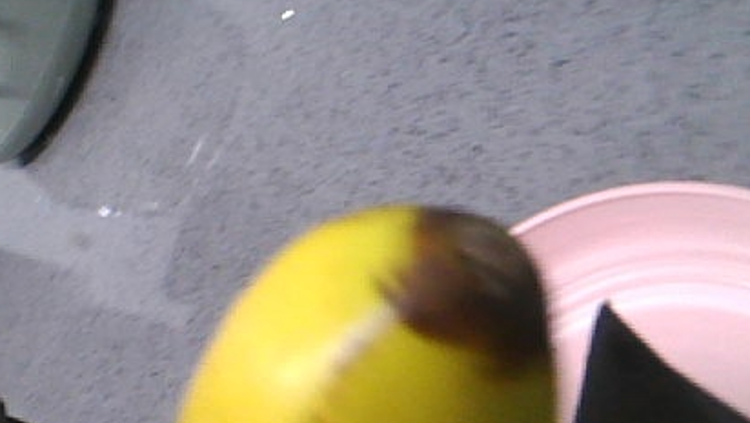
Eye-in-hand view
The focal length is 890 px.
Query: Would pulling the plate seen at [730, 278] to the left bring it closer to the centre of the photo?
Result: Yes.
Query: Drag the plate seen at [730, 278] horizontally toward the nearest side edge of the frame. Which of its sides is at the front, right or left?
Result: Right.
